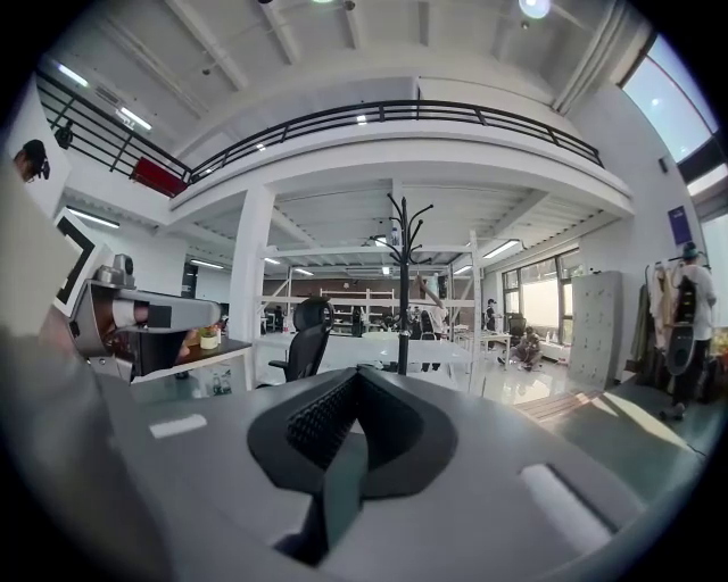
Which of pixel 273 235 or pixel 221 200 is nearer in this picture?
pixel 221 200

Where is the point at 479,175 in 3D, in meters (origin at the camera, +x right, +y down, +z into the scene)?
(1.103, -1.051, 1.295)

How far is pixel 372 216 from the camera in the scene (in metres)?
2.763

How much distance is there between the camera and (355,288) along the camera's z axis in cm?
502.2

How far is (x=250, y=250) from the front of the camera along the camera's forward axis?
146.8 cm

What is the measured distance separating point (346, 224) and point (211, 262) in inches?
155.87

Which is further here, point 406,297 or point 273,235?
point 273,235

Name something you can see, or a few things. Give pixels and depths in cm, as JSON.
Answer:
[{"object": "coat rack", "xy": [404, 284], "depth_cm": 87.9}]

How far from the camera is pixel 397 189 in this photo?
5.810 feet

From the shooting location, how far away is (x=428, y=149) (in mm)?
1247

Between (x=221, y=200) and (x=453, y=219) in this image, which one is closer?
(x=221, y=200)

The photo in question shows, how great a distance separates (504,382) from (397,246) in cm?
330.1

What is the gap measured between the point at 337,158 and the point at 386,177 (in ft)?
1.645

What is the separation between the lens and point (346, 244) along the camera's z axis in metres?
3.890

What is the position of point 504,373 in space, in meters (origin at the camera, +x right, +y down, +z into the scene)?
(2.898, 1.819, 2.732)

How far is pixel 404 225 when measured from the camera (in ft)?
2.979

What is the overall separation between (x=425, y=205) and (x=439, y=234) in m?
1.021

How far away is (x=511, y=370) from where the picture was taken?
2.806 meters
